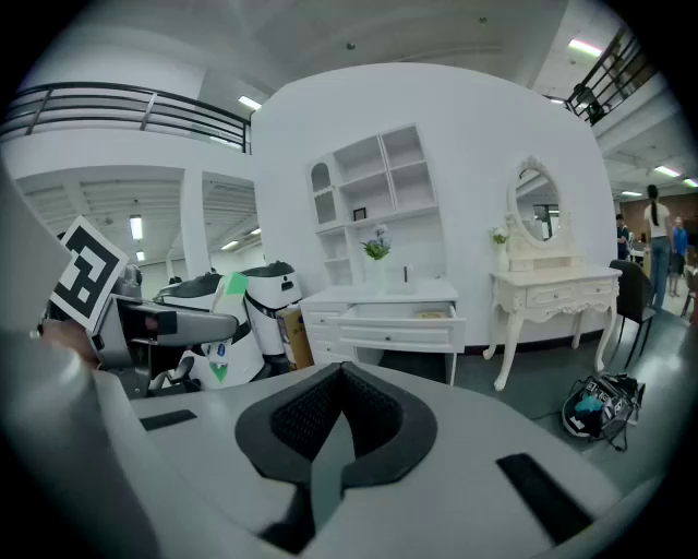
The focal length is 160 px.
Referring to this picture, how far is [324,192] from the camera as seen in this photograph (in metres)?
1.265

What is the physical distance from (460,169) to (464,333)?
4.130 feet

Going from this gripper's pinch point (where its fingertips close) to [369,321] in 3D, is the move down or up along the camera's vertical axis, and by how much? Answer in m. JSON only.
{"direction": "down", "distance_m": 0.128}

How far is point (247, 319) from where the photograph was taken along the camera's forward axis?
1208 millimetres

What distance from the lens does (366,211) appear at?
55.26 inches

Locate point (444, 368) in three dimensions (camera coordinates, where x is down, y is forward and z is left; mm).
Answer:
(713, 1119, -781)

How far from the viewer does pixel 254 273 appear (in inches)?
53.66

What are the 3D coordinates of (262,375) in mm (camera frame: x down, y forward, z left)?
(798, 1180, 710)

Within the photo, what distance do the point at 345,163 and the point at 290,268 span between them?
1.156 m

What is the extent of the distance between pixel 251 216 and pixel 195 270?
8.709ft

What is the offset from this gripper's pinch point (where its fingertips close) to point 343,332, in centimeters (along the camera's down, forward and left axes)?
(20.1, 66.6, 1.3)

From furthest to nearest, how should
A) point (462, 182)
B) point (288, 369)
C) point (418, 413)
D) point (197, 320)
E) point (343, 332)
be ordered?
point (288, 369), point (462, 182), point (343, 332), point (197, 320), point (418, 413)

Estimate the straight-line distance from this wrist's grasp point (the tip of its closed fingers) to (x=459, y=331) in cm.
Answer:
61.9

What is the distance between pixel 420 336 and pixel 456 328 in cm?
14.2

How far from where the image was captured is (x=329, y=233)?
1.400 m

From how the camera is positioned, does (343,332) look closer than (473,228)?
Yes

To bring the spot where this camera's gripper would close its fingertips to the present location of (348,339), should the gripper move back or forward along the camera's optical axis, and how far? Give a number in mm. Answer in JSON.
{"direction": "forward", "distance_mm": 660}

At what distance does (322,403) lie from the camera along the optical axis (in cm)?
8.2

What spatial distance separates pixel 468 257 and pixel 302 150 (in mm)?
1967

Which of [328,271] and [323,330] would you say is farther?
[328,271]

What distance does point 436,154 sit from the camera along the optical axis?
104.7cm

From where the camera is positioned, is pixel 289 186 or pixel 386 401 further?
pixel 289 186

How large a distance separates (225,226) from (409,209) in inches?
175.05

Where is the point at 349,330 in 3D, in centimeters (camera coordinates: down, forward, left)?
(23.7, 75.1, -1.1)

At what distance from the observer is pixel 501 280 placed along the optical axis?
0.920 meters

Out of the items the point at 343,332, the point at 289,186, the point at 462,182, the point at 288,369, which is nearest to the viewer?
the point at 343,332

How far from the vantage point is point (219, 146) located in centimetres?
140.6
